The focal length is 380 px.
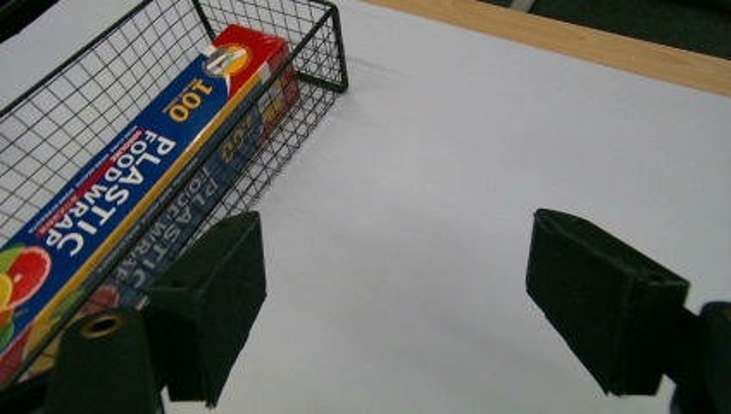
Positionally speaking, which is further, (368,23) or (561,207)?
(368,23)

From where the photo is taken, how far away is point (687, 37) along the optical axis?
1.11m

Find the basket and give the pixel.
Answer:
[333, 42]

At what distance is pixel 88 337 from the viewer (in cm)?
5.7

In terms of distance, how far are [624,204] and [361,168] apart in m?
0.19

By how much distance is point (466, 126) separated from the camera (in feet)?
0.98

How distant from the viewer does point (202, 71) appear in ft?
0.87

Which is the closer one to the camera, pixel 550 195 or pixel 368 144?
pixel 550 195

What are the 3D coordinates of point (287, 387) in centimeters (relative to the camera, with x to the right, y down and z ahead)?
(-4.5, 10.4, 21.5)

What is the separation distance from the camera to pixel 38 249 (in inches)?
7.93

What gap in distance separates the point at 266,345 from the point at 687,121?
1.152 ft

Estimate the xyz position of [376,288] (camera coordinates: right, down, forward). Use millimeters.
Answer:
(8, 53, 241)

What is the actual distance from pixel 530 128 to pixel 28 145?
1.373ft

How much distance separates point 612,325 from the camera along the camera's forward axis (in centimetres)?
6.7

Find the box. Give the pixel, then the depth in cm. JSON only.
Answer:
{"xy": [138, 164], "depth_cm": 22.7}

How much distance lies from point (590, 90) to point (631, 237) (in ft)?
0.44

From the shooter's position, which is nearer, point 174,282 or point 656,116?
point 174,282

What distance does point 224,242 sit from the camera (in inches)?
3.04

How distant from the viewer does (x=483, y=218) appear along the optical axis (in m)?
0.26
